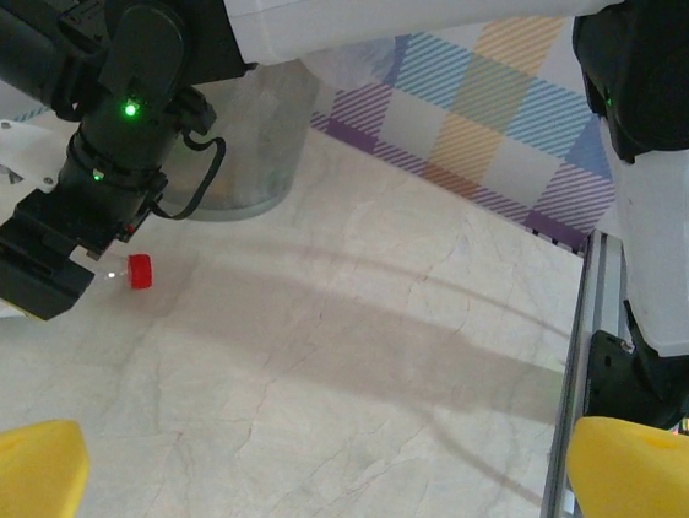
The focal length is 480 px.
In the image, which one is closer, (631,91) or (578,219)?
(631,91)

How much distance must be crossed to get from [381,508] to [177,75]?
0.331 m

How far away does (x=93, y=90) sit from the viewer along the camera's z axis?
0.276 metres

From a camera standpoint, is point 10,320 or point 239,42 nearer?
point 239,42

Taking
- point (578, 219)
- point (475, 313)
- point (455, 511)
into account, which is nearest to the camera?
point (455, 511)

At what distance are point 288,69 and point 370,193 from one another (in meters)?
0.241

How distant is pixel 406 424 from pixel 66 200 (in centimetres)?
32.1

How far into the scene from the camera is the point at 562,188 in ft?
2.305

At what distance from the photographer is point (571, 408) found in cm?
47.6

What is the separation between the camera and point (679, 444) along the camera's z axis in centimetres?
7.9

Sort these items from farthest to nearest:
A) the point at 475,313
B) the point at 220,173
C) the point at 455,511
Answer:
the point at 475,313
the point at 220,173
the point at 455,511

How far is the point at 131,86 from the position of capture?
0.816ft

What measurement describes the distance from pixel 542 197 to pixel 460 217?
0.505 ft

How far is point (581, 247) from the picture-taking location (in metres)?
0.719

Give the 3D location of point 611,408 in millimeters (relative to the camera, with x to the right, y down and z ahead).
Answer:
(250, 140, 459)

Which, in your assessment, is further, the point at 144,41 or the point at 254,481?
the point at 254,481

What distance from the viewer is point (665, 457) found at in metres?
0.074

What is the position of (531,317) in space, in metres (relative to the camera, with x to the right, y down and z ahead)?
(0.212, 0.066, 0.555)

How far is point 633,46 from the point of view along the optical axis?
21.2cm

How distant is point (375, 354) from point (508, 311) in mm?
180

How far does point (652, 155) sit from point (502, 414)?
279 millimetres

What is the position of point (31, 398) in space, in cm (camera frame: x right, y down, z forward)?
(-24.3, 10.8, 35.9)

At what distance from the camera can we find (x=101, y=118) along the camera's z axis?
276 millimetres
